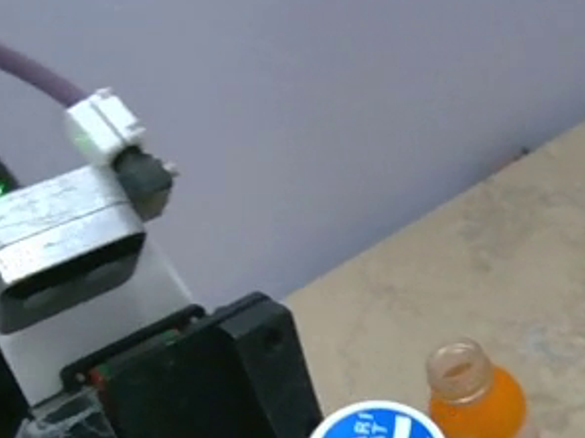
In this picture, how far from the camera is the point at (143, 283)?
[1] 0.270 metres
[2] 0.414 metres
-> [1] 0.270 metres
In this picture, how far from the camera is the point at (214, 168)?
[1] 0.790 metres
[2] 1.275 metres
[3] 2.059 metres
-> [1] 0.790 metres
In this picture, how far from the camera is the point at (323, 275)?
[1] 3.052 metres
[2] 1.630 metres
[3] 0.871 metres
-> [3] 0.871 metres
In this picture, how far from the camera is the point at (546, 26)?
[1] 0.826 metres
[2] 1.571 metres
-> [1] 0.826 metres
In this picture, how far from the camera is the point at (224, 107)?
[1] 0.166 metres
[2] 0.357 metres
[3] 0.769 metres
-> [3] 0.769 metres
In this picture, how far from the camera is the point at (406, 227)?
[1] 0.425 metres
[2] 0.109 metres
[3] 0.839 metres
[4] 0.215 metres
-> [3] 0.839 metres
